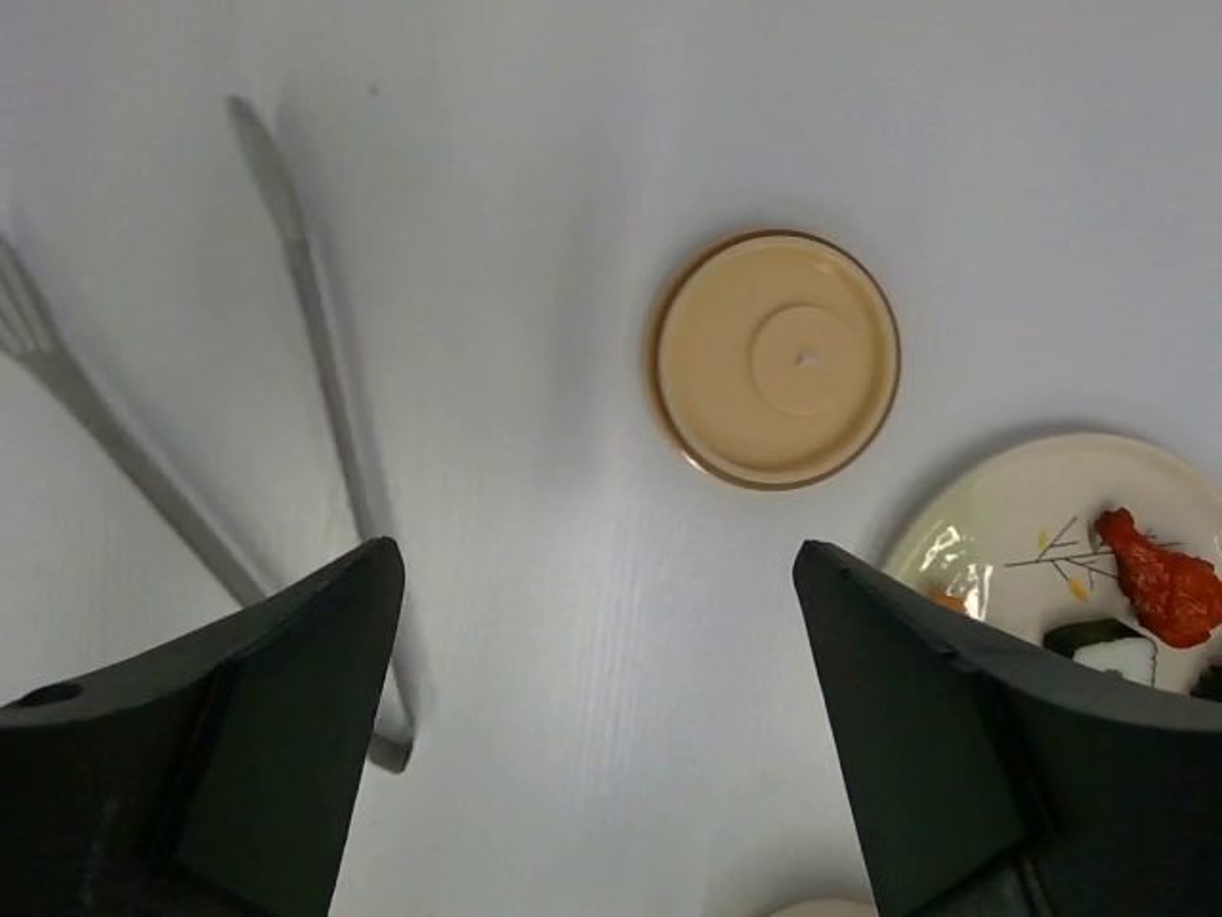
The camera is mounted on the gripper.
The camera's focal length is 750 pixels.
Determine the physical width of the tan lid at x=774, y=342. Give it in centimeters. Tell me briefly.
It's about 11.0cm across.
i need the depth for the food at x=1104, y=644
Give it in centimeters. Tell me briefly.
32.9cm from the camera.
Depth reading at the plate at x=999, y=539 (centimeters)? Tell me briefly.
34.4cm, roughly.
